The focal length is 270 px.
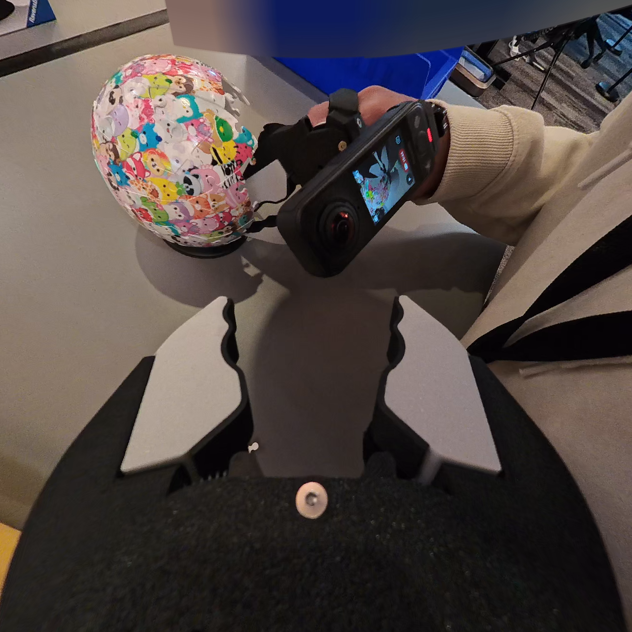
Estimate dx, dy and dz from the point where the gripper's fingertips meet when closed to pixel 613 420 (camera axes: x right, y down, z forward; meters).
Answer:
(0.173, 0.070, 0.011)

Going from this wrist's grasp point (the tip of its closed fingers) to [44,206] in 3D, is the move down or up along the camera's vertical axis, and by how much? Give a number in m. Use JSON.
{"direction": "up", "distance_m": 0.091}

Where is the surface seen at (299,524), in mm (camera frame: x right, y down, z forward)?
(-3, 36, 46)

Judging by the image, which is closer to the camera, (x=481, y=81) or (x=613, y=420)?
(x=613, y=420)

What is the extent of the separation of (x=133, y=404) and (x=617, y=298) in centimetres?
23.7

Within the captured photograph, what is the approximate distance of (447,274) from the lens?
13.51 inches

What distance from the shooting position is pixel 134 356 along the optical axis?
0.728 ft

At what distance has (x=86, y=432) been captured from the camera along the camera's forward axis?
0.064 meters

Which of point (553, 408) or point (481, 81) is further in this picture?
point (481, 81)

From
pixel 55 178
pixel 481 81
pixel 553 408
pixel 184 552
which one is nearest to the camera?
pixel 184 552

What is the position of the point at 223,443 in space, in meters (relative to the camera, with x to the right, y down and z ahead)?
(-0.023, 0.032, 0.067)

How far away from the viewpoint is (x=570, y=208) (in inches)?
8.65

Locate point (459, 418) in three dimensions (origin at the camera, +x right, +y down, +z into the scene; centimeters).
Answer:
(3.7, 2.6, 6.8)

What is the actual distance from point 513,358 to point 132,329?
0.315 m

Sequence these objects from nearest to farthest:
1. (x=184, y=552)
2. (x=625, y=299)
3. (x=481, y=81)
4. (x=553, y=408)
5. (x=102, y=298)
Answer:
(x=184, y=552) < (x=625, y=299) < (x=553, y=408) < (x=102, y=298) < (x=481, y=81)

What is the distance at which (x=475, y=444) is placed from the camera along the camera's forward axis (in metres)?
0.062

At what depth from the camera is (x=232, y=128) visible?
17.3 centimetres

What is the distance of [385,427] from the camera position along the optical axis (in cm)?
7.1

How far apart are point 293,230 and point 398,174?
0.241ft

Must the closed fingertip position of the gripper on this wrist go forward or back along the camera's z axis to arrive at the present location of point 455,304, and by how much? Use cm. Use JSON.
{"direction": "forward", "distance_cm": 18.6}

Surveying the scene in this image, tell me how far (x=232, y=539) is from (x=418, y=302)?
30.8 cm

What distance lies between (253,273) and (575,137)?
1.108 feet

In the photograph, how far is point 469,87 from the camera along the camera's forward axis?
1.168 m

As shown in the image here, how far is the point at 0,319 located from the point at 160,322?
11.2 cm

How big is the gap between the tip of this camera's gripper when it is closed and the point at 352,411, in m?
0.152

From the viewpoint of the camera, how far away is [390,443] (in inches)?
2.83
